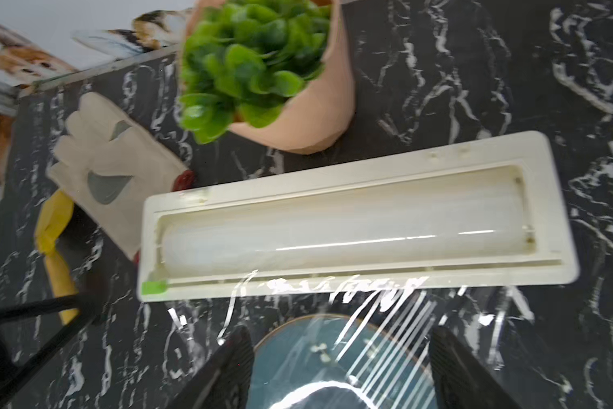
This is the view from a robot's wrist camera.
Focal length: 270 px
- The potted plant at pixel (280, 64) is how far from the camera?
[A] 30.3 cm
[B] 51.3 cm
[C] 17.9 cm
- C
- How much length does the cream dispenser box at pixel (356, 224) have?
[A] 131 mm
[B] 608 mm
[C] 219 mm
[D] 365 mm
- D
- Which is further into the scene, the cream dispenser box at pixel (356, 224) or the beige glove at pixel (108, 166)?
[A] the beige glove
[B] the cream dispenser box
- A
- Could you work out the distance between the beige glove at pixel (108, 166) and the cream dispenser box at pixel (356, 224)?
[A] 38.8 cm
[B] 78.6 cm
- A
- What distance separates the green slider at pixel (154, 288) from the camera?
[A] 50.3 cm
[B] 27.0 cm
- B
